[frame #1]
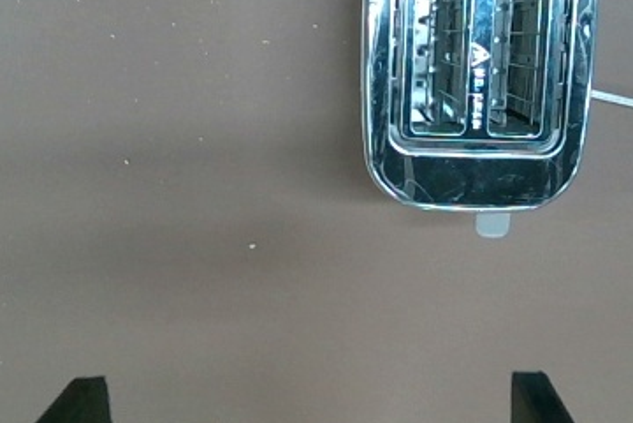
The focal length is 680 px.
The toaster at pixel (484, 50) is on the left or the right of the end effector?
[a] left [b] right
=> [b] right
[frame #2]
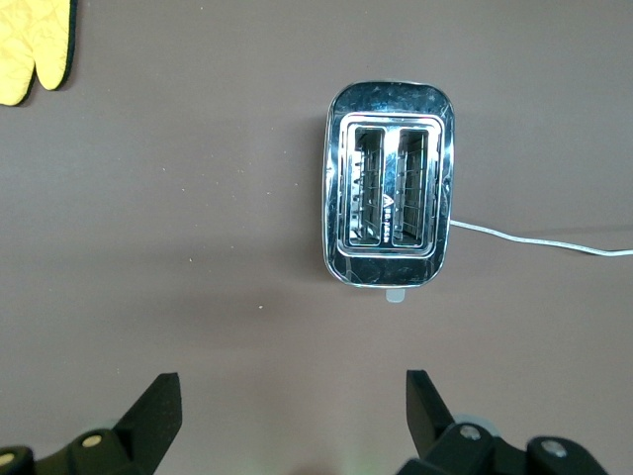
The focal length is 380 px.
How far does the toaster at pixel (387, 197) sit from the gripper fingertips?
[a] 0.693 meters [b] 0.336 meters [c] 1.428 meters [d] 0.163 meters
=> [b] 0.336 meters
